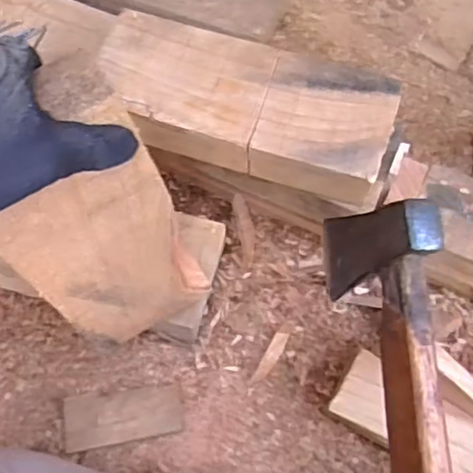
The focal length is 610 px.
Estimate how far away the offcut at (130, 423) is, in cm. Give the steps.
Edge pixels: (63, 426), (182, 409)
Real size ≈ 11.4 cm
Size in the image = √((182 - 63)² + (426 - 409)²) = 120 px
Distance = focal length · real size / size in the image = 610 · 11.4 / 120 = 58.0 cm
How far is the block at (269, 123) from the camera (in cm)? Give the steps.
Edge pixels: (99, 60), (388, 148)
Real size ≈ 29.4 cm
Size in the image = √((388 - 99)² + (148 - 60)²) = 302 px
Distance = focal length · real size / size in the image = 610 · 29.4 / 302 = 59.4 cm
